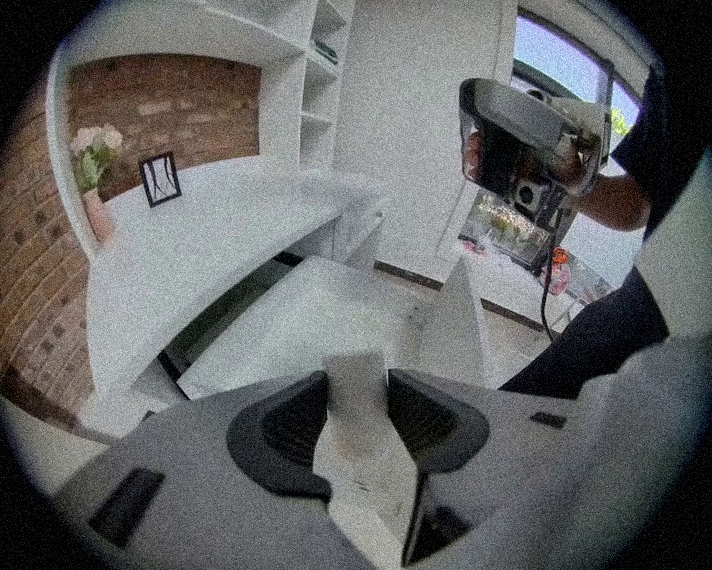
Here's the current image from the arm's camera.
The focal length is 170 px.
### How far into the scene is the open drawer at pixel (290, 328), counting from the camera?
285 millimetres

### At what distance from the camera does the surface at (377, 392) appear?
98 millimetres

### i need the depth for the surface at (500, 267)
1034 millimetres

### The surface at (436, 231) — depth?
1102 millimetres

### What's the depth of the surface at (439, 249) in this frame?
1133 millimetres

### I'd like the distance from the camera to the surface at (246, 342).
219 millimetres

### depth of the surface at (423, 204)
1030 millimetres

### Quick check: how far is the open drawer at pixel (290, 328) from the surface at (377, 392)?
231 millimetres

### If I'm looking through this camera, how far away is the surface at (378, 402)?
97 millimetres

